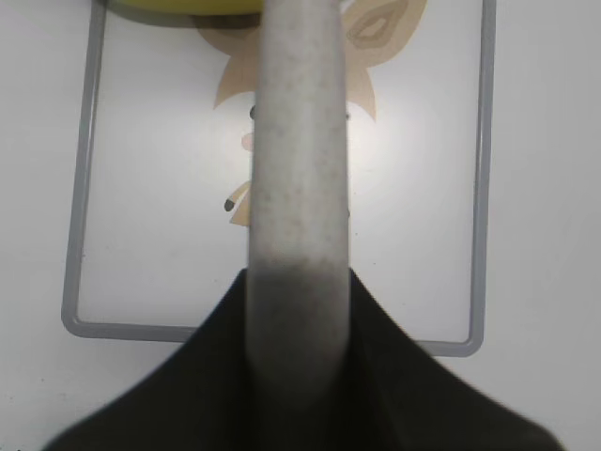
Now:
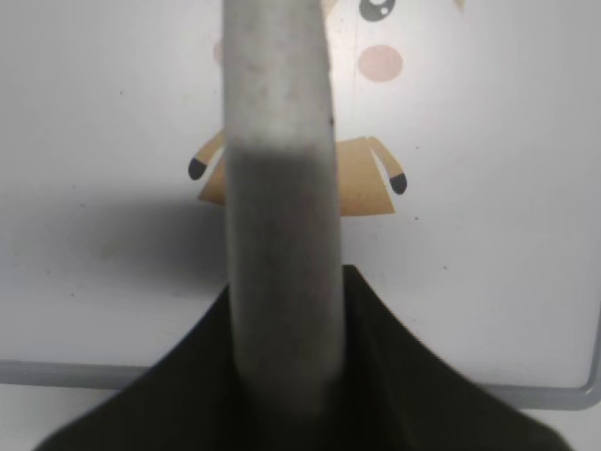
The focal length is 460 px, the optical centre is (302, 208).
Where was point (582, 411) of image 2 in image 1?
[468, 361]
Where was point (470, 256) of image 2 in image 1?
[389, 257]
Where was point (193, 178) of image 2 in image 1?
[227, 210]
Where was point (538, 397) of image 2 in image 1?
[437, 348]
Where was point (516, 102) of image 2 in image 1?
[408, 169]
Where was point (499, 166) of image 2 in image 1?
[401, 204]
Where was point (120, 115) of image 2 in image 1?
[188, 174]
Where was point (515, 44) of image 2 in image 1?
[404, 139]
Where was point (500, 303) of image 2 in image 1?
[408, 286]
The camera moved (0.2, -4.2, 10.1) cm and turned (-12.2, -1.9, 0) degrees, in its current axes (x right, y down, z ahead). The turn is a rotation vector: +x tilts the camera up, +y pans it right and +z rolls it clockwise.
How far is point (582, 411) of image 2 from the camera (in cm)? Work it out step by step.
Same point in image 1: (468, 361)
Lens distortion: small
Without the rotation = (468, 361) rotated by (12.2, 1.9, 0) degrees = (477, 259)
Shift in y = 259 - 411 = -152 px
Pixels from centre = 259 - 208 = 51 px
Depth = (focal length * move down - pixels from centre * move ahead) / shift = (460 * (-4.2) - 51 * 10.1) / (-152) = (-1932 - 515.1) / (-152) = -2447.1 / (-152) = 16.1 cm
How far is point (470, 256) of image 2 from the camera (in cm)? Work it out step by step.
Same point in image 1: (389, 257)
Lens distortion: small
Without the rotation = (389, 257) rotated by (12.2, 1.9, 0) degrees = (405, 159)
Shift in y = 159 - 256 = -97 px
Pixels from centre = 159 - 208 = -49 px
Depth = (focal length * move down - pixels from centre * move ahead) / shift = (460 * (-4.2) - (-49) * 10.1) / (-97) = (-1932 - (-494.9)) / (-97) = -1437.1 / (-97) = 14.8 cm
